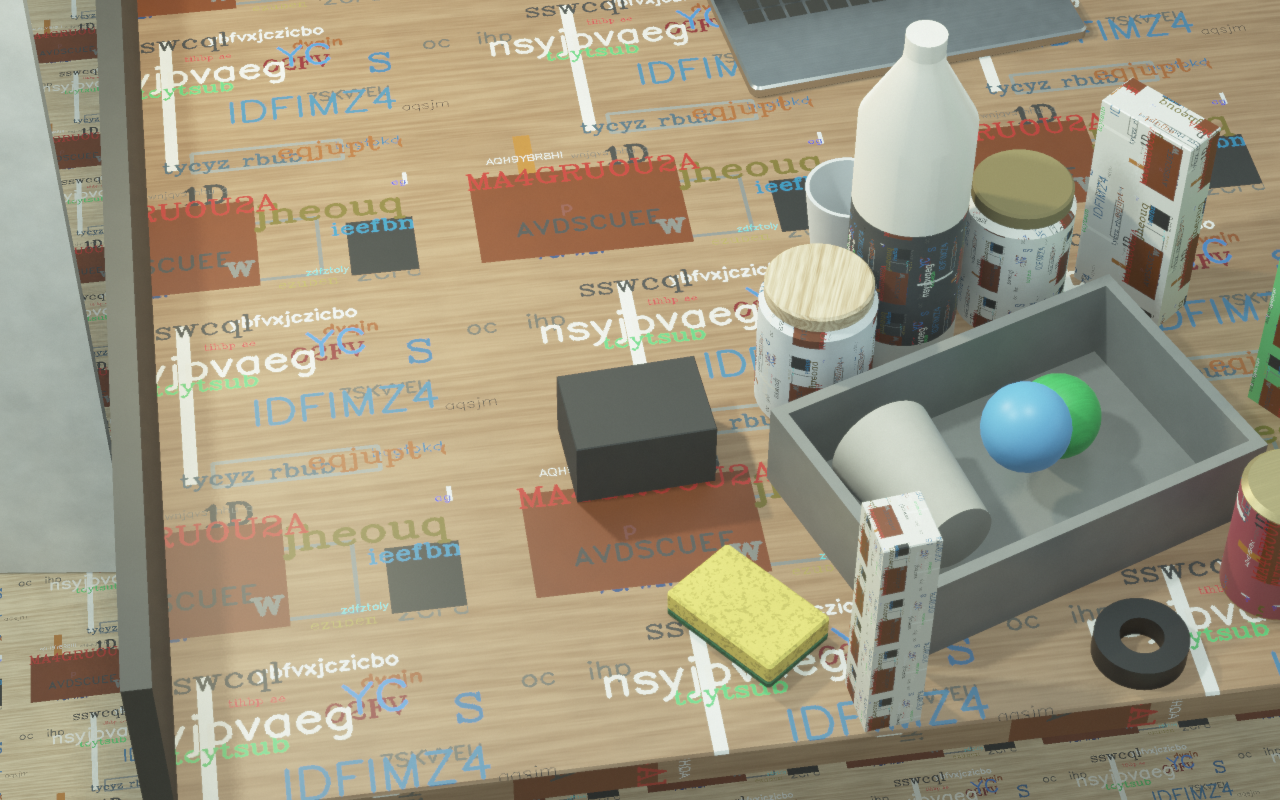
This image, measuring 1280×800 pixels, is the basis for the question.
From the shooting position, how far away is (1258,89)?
2466 millimetres

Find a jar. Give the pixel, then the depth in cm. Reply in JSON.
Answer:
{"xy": [813, 323], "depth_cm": 210.2}

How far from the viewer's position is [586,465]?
2.113 m

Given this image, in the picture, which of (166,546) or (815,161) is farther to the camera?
(815,161)

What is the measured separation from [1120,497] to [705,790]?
3.073 ft

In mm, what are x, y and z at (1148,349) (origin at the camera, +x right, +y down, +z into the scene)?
(383, -38, 2171)

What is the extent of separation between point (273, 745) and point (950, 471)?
0.517 metres

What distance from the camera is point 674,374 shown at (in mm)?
2151

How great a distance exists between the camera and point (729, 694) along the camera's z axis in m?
2.020

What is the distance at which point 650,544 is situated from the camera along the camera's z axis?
6.936 ft

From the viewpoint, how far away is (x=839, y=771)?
290.0 centimetres

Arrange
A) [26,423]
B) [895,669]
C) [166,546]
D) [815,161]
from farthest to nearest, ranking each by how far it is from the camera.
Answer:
[26,423] → [815,161] → [166,546] → [895,669]

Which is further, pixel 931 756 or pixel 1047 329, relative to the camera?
pixel 931 756

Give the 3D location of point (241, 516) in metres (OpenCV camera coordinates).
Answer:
(-0.295, 0.086, 2.130)

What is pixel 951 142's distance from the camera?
2059mm

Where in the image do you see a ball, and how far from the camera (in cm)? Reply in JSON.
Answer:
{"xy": [1026, 427], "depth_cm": 206.7}

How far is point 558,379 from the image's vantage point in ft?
7.042

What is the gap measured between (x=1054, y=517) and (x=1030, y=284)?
19.3 centimetres

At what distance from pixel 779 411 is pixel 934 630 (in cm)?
20.2
